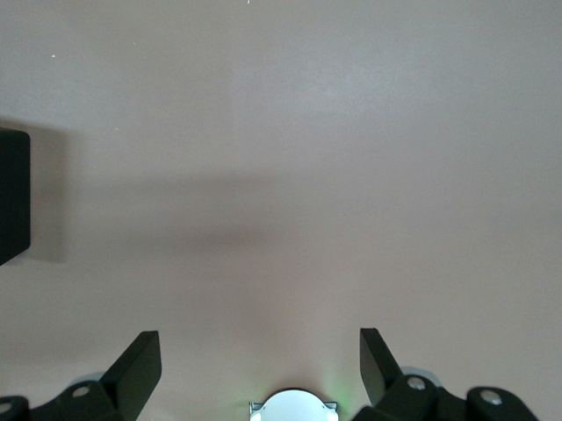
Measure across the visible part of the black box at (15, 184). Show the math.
True size ≈ 21.8 cm
Edge pixels: (15, 131), (15, 255)
Apparent size = 255 − 131 = 124 px
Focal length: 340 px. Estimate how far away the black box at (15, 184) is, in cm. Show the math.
Depth = focal length × true size / apparent size = 340 × 21.8 / 124 = 59.8 cm
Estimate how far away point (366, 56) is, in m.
0.556
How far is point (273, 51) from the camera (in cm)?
55.6
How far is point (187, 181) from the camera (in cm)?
61.4
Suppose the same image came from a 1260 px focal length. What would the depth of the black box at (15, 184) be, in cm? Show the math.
Depth = focal length × true size / apparent size = 1260 × 21.8 / 124 = 221.5 cm
